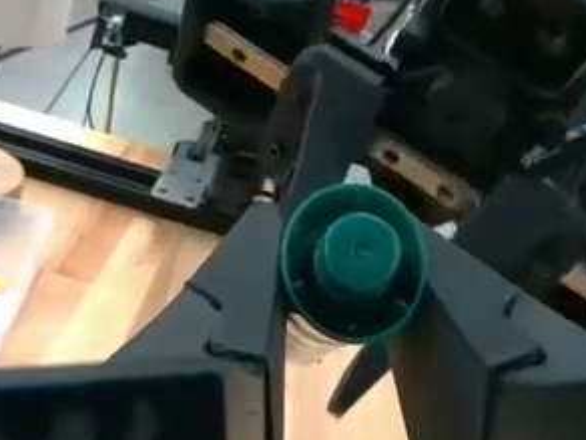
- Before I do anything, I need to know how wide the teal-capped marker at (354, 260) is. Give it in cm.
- roughly 1.8 cm
